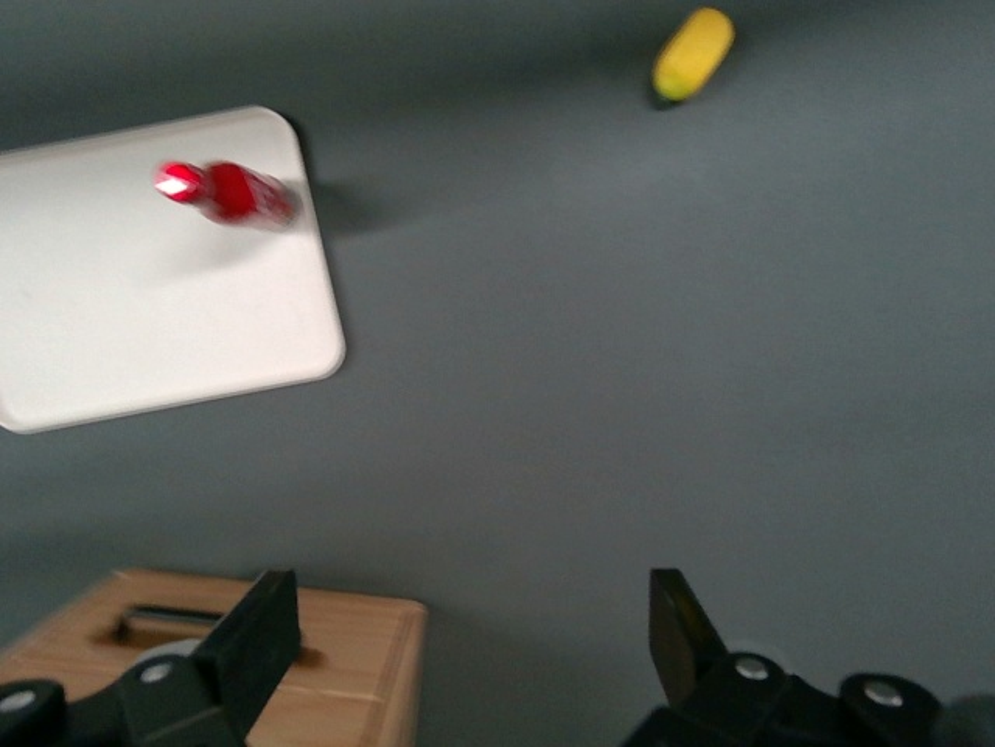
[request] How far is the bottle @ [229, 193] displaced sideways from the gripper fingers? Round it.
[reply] left by 20 cm
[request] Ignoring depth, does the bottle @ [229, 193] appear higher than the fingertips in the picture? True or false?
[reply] true
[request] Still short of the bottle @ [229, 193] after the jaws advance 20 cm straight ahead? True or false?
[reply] true
